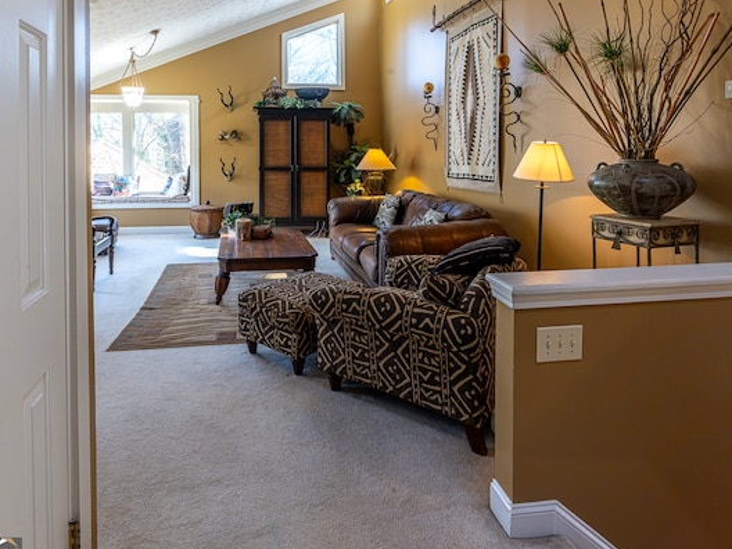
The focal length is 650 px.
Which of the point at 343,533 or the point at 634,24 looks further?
the point at 634,24

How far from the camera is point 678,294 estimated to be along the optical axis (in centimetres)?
202

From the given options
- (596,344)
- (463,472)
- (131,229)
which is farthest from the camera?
(131,229)

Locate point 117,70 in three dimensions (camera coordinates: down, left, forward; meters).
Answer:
(-2.92, 3.55, 9.26)

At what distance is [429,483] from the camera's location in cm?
241

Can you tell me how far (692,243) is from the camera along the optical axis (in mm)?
2886

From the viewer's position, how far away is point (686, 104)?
9.95 feet

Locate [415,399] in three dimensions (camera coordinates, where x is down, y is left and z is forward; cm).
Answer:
(56, -22, 288)

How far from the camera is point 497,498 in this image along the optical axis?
216cm

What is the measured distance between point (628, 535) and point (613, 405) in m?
0.46

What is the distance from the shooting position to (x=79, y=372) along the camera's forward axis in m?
1.59

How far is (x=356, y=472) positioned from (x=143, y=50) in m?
7.90

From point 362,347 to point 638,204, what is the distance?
1.39 meters

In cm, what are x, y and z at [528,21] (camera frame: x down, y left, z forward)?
(-182, -117, 461)

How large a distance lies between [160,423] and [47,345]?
168cm

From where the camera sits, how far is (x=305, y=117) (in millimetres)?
9028

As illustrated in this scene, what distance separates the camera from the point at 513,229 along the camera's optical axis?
4987 millimetres

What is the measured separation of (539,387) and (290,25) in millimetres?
8631

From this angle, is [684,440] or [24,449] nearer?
[24,449]

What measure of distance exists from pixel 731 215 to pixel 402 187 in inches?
231

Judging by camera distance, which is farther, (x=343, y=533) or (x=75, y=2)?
(x=343, y=533)

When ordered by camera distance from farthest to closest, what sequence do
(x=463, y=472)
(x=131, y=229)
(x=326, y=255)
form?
1. (x=131, y=229)
2. (x=326, y=255)
3. (x=463, y=472)

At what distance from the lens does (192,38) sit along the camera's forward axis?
904cm
